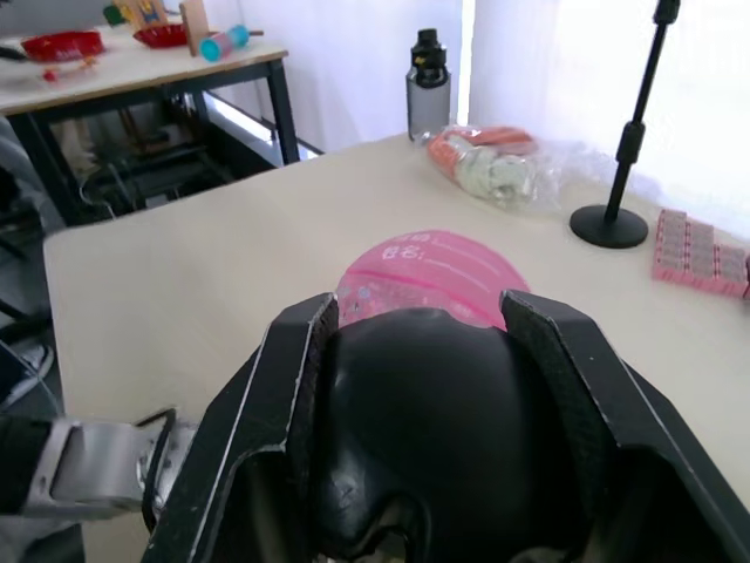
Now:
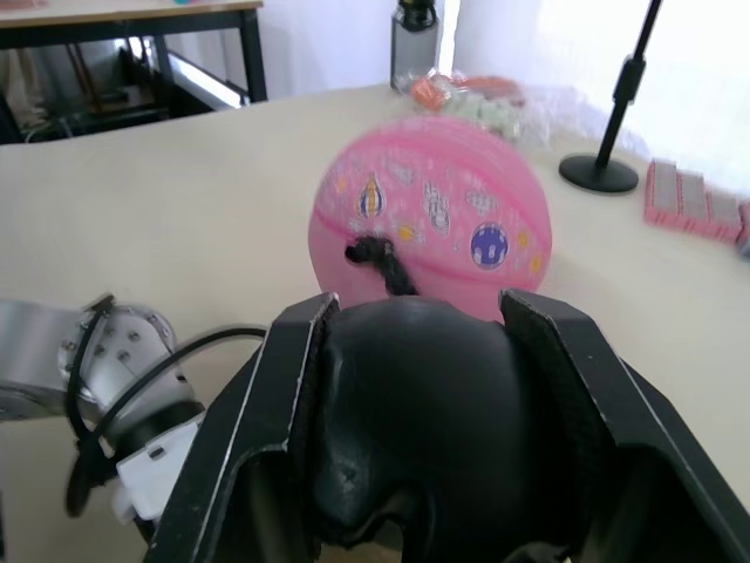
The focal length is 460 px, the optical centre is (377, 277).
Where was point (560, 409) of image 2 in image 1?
on the gripper
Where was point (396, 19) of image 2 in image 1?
[409, 78]
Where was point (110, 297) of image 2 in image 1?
[173, 411]
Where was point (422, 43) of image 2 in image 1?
[436, 99]
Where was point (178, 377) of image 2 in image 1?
hidden
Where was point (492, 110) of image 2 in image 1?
[503, 168]
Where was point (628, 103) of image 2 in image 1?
[631, 164]
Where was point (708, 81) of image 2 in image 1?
[715, 128]
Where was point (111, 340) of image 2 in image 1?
[175, 454]
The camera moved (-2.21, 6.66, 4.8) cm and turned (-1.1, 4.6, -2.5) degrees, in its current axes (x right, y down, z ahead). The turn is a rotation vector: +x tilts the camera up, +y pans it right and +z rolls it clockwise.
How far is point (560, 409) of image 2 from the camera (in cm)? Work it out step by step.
Match in image 1: it moves with the camera, so can't triangulate
Depth by eye ≈ 6.5 cm
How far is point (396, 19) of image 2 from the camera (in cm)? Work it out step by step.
Match in image 1: (409, 78)
Lens distortion: small
Without the rotation = (409, 78) rotated by (1.1, -4.6, 2.5) degrees = (381, 69)
Shift in y = 69 - 19 = 50 px
Pixels from centre = 69 - 277 = -208 px
Depth = (focal length · move down - pixels from centre · move ahead) / shift = (460 · 6.66 - (-208) · 4.8) / 50 = (3063.6 - (-998.4)) / 50 = 4062 / 50 = 81.2 cm
